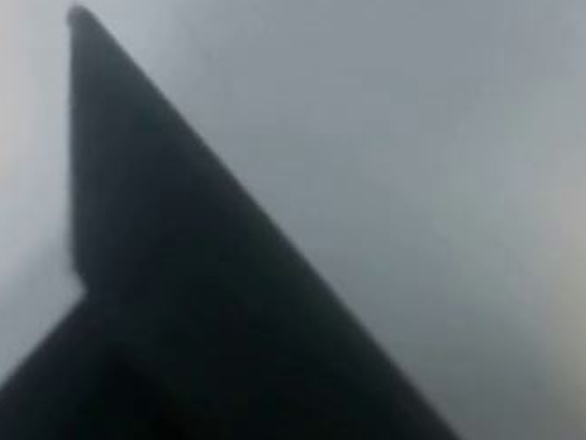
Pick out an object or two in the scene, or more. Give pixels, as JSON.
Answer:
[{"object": "case", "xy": [264, 437]}]

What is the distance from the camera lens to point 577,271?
21.0 cm

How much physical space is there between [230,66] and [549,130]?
6.9 cm

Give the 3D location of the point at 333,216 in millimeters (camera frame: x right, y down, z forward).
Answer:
(9, -1, 226)

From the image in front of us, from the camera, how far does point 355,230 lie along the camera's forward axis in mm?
224

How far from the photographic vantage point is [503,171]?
0.214 meters

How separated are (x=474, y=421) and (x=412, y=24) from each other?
0.081 metres

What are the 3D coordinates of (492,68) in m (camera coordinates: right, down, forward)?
(0.039, -0.030, 0.213)

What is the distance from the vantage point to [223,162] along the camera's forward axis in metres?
0.237

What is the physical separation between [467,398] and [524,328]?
0.061 feet

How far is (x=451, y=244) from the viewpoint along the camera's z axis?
0.218 m

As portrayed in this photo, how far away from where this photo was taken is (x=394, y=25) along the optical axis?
0.221 metres

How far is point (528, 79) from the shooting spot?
0.211m

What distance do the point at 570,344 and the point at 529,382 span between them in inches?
0.44

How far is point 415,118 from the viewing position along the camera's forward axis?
21.9 cm
